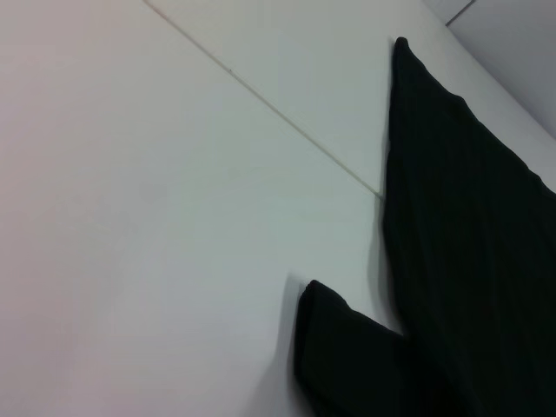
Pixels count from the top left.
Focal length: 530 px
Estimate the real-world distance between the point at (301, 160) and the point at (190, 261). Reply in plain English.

12.7 cm or so.

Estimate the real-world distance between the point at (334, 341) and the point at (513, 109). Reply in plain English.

70.0 cm or so.

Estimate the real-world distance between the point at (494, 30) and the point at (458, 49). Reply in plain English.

7.4 cm or so.

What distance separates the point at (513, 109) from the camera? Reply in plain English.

Looks like 81.8 cm.

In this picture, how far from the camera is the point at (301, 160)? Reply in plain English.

Its depth is about 32.2 cm.

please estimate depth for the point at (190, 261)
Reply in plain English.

Looks like 21.7 cm.

